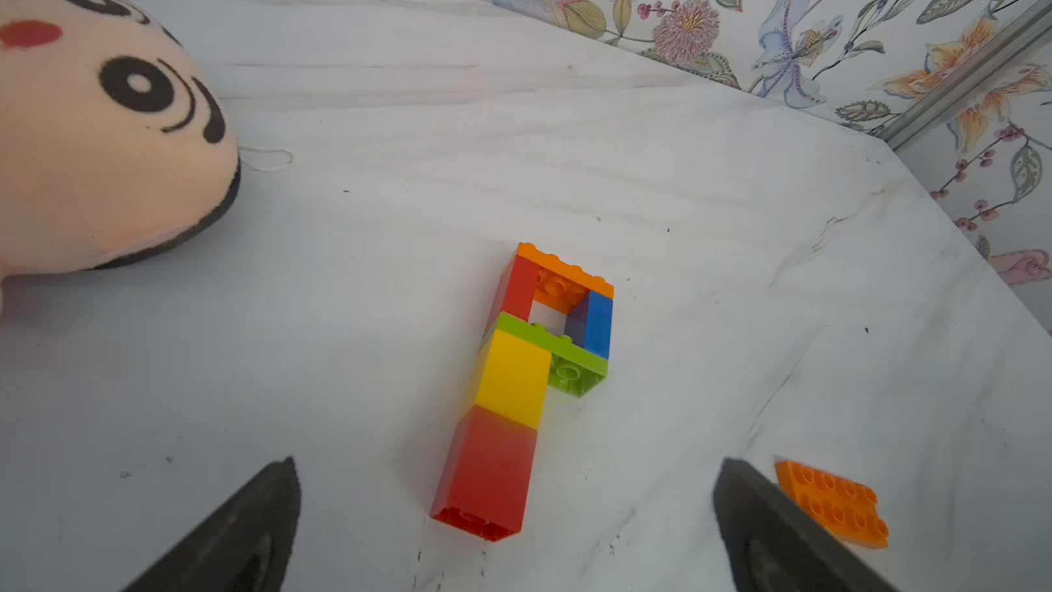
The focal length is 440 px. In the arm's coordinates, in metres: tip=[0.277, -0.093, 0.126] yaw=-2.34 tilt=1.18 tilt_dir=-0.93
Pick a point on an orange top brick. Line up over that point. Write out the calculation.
Orange top brick: pixel (840, 503)
Spot straight below the gripper: (411, 552)
Gap right in the picture ≈ 0.249 m
Gap up in the picture ≈ 0.028 m
Picture right, in the arm's axes = (cos(yaw), sin(yaw)) = (cos(-2.34), sin(-2.34)) = (-0.696, -0.718)
Picture up, in the arm's axes = (-sin(yaw), cos(yaw)) = (0.718, -0.696)
Move = gap right · picture right + gap up · picture up = 0.249 · (-0.696, -0.718) + 0.028 · (0.718, -0.696) = (-0.153, -0.198) m
Goal = tip + move = (0.277, -0.093) + (-0.153, -0.198) = (0.124, -0.291) m
Distance to move = √((-0.153)² + (-0.198)²) = 0.250 m
Lined up before moving (within 0.02 m)? 0.250 ≥ 0.02, so no
